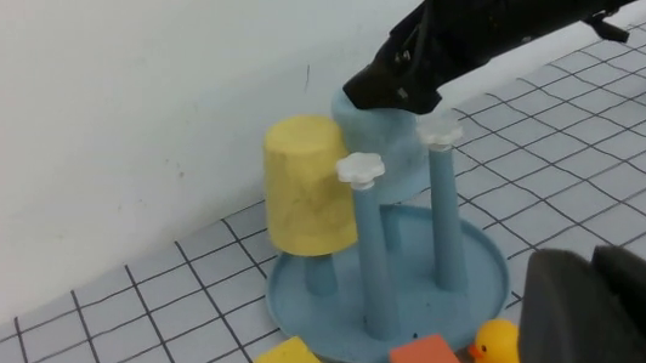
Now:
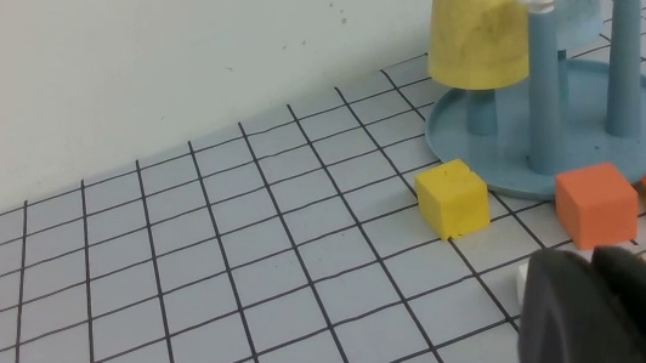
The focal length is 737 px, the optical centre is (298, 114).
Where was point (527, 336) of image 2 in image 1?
on the gripper
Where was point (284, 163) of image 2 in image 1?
[121, 340]
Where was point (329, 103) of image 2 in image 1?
[170, 262]
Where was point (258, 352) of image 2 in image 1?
out of view
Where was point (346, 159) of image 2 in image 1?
[187, 331]
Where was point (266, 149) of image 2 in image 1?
[101, 324]
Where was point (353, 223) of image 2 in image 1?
out of view
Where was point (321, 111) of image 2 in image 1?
[161, 272]
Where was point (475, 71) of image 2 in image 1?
[308, 239]
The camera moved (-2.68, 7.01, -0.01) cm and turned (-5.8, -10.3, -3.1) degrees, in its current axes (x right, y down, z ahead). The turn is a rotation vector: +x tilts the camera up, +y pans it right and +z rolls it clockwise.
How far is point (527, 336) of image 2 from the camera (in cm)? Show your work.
In image 1: it moves with the camera, so can't triangulate
Estimated depth ≈ 11.6 cm
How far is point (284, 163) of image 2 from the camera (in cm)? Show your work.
In image 1: (121, 340)
Lens distortion: small
Without the rotation = (121, 340) rotated by (5.8, 10.3, 3.1) degrees = (250, 250)
Disparity in y = 250 - 163 = 87 px
Pixels from centre = 250 - 114 = 136 px
Depth = (focal length * move down - pixels from centre * move ahead) / disparity = (737 * 7.01 - 136 * (-0.01)) / 87 = (5166.37 - (-1.36)) / 87 = 5167.73 / 87 = 59.4 cm
